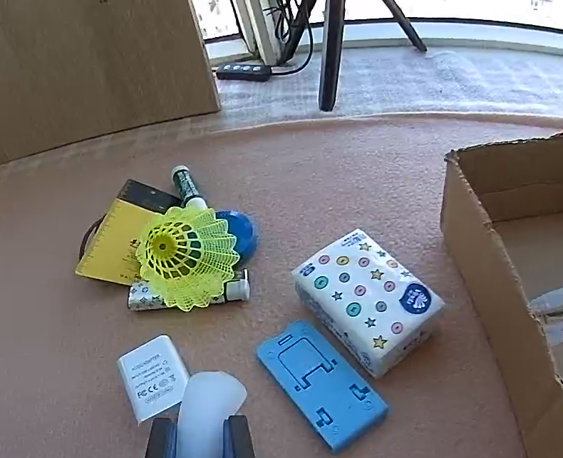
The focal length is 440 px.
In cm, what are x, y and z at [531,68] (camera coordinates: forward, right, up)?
(47.0, 32.2, 21.7)

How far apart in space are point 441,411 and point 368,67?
0.401 metres

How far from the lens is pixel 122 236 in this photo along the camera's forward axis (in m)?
0.319

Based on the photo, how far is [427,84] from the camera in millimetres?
450

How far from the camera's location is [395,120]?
0.396m

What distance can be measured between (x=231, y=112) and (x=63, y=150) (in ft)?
0.680

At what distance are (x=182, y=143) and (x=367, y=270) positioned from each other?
25.3 cm

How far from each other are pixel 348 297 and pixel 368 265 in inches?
0.98

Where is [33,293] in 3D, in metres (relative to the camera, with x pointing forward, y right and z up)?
(0.315, -0.201, -0.047)

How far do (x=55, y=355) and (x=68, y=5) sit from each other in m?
0.359

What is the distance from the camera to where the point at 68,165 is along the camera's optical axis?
0.450 meters

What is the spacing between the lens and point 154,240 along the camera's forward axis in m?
0.276

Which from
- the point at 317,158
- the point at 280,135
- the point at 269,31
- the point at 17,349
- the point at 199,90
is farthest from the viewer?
the point at 269,31

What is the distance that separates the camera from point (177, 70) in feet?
1.430

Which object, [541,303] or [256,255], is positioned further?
[256,255]

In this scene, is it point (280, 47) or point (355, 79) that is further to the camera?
point (280, 47)

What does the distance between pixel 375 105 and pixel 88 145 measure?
1.044 feet

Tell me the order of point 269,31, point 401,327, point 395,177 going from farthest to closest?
point 269,31, point 395,177, point 401,327

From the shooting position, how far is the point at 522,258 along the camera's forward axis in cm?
26.3

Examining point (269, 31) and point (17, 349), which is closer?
point (17, 349)

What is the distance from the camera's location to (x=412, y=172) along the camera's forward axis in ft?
1.122

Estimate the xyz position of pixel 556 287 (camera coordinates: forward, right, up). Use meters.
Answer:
(0.244, 0.180, -0.027)

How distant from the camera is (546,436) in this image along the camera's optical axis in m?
0.158
